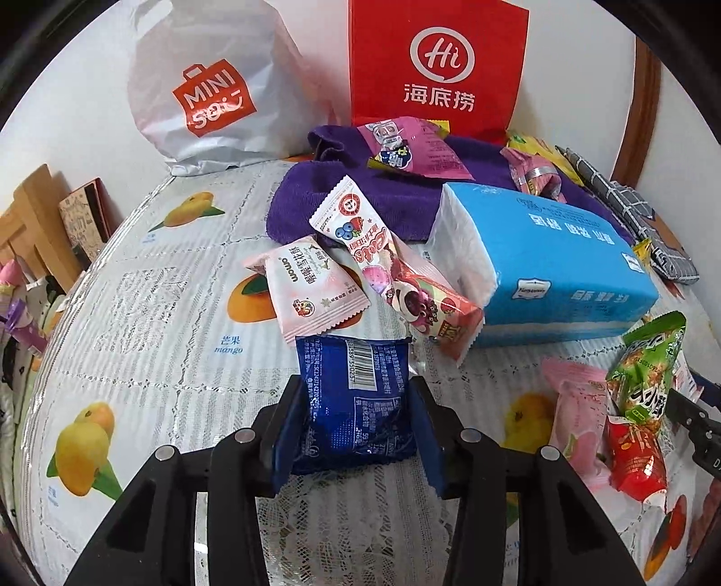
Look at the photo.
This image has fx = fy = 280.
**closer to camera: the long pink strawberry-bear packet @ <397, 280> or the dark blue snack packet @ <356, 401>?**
The dark blue snack packet

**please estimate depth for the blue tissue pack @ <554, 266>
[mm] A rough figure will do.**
100 mm

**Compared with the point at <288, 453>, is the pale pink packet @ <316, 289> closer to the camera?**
No

